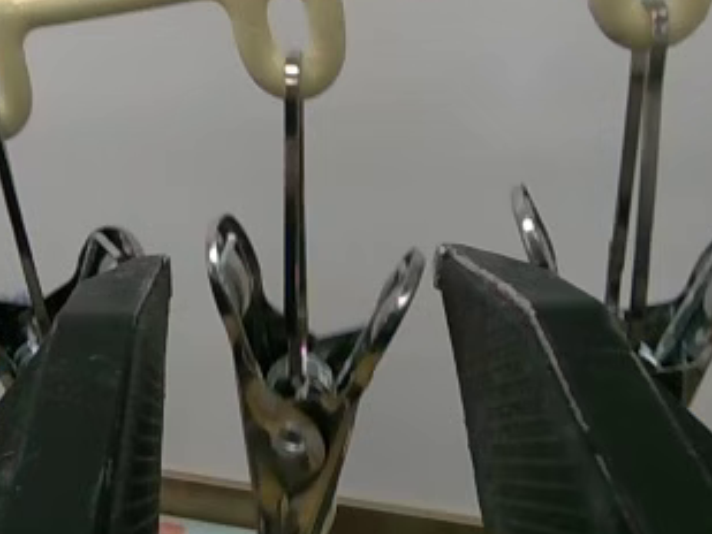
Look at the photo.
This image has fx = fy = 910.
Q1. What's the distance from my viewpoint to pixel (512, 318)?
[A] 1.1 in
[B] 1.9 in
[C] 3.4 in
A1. [C]

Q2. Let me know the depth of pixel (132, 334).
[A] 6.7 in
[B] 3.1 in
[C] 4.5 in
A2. [B]

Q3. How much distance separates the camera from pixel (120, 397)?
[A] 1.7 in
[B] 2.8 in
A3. [B]

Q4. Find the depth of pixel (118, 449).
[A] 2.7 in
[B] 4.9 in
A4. [A]

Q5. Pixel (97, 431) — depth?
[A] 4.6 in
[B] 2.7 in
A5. [B]

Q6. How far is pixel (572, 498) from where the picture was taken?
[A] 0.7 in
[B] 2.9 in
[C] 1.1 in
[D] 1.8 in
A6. [B]

